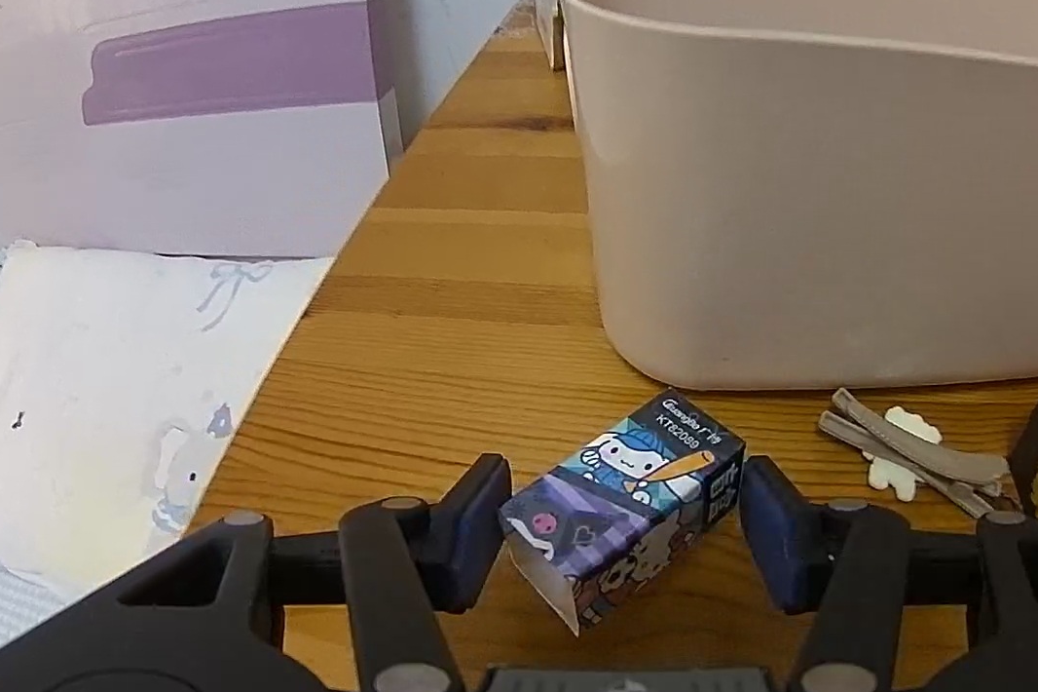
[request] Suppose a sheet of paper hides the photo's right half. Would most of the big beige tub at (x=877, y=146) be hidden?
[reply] yes
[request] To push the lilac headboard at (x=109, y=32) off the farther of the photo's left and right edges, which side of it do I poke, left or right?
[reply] left
